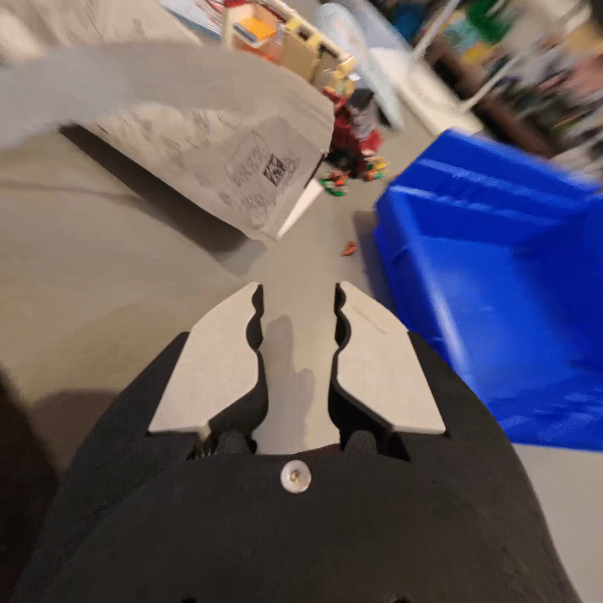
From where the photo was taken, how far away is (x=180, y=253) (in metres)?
0.179

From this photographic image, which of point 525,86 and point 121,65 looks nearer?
point 121,65

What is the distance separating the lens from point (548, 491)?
22.1cm

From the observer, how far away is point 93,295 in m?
0.148

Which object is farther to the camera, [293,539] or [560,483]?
[560,483]

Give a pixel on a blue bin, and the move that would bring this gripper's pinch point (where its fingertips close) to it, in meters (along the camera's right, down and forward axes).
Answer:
(489,277), offset (0.235, -0.022, 0.170)

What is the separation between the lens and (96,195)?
172 millimetres

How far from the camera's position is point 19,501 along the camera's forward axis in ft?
0.352

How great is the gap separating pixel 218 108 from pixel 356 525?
0.520ft

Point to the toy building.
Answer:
[294, 42]

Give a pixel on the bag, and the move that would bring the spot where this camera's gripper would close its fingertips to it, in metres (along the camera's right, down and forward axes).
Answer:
[228,156], offset (-0.038, -0.070, -0.008)

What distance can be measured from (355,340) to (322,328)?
111 mm

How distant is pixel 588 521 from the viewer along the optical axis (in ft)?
0.736

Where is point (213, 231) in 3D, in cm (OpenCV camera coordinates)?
(-6.8, -5.4, 19.6)

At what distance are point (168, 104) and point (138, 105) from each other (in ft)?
0.091

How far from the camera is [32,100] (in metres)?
0.119

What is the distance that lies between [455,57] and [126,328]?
1.873 meters

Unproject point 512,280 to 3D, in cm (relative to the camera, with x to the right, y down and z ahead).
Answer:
(27.6, -2.7, 33.2)

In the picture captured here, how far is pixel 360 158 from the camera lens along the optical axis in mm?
268

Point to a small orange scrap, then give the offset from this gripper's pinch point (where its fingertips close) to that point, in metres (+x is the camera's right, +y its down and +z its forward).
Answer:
[348,248], offset (0.046, -0.042, 0.096)

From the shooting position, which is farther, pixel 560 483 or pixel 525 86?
pixel 525 86
